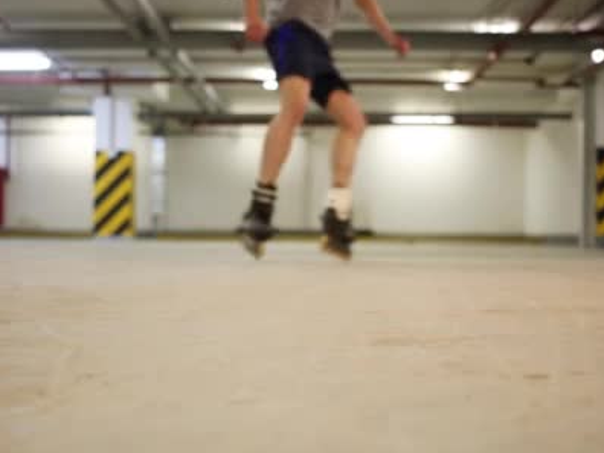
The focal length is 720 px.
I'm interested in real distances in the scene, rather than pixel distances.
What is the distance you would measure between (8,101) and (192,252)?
543 inches

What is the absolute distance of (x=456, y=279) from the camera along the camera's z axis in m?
2.19

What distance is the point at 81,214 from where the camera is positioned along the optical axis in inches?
701

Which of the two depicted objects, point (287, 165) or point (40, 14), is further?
point (287, 165)

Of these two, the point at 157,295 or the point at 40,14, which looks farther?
the point at 40,14

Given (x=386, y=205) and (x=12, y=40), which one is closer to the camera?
(x=12, y=40)

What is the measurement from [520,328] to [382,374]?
0.44 metres

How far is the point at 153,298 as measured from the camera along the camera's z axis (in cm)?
154

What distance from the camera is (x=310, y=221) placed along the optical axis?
57.2 feet

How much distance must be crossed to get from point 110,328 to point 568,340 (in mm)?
669

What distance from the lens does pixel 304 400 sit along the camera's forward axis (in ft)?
2.10

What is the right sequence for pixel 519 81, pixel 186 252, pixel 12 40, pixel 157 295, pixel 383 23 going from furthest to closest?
pixel 519 81
pixel 12 40
pixel 186 252
pixel 383 23
pixel 157 295

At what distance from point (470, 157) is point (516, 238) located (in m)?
2.23

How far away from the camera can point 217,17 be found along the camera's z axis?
10.3 m

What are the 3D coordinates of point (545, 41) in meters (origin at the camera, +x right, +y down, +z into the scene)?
(3.20, -2.42, 9.40)

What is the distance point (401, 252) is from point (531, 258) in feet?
3.31

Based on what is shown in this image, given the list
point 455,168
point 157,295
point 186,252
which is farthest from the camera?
point 455,168

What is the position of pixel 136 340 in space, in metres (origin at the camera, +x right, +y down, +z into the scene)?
(-0.23, 0.16, 0.97)

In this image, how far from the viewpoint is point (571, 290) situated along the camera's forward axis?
185 cm

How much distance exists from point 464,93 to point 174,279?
1514 centimetres

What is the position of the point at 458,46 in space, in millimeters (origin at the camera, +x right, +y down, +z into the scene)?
(2042, -2351, 9347)

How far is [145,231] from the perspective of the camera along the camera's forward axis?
55.0 ft

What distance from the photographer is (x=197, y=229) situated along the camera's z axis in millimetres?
17771
